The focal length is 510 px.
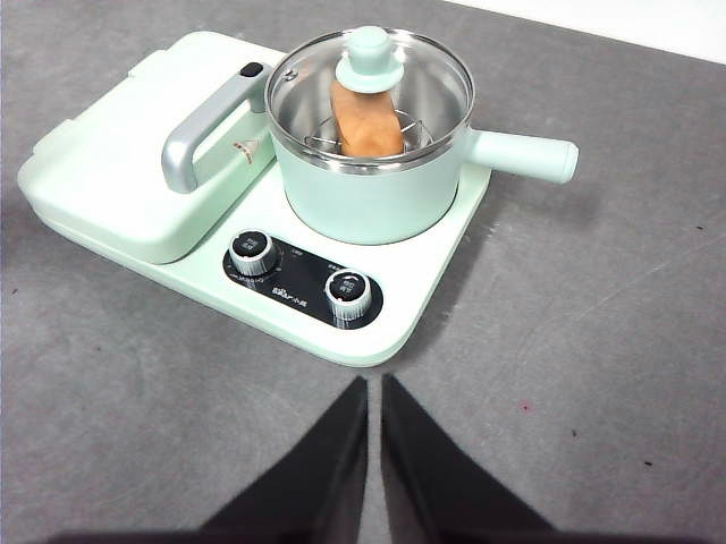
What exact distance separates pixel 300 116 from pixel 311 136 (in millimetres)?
24

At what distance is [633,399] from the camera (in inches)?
15.46

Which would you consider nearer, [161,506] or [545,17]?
[161,506]

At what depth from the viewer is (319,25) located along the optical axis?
0.700m

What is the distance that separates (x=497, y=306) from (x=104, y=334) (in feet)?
1.097

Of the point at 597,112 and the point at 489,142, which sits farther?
the point at 597,112

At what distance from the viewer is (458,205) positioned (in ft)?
1.430

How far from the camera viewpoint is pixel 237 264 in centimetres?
38.6

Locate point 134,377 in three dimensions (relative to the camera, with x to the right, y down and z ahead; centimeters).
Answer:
(-18.9, 8.6, 41.0)

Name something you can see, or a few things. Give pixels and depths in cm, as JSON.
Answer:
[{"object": "small steamer", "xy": [381, 193], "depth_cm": 36.2}, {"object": "potato", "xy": [365, 121], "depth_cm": 38.1}, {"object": "lid", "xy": [370, 85], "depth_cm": 36.2}]

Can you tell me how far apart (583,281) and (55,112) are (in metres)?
0.610

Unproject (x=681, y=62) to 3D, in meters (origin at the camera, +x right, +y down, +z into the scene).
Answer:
(0.383, -0.258, 0.636)

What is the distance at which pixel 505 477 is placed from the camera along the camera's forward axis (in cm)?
36.2

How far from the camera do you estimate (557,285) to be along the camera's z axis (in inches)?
17.85

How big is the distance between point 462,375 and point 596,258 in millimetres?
174

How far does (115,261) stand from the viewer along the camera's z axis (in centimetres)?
43.6

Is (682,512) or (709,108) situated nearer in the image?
(682,512)

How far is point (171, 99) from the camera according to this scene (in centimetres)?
46.8
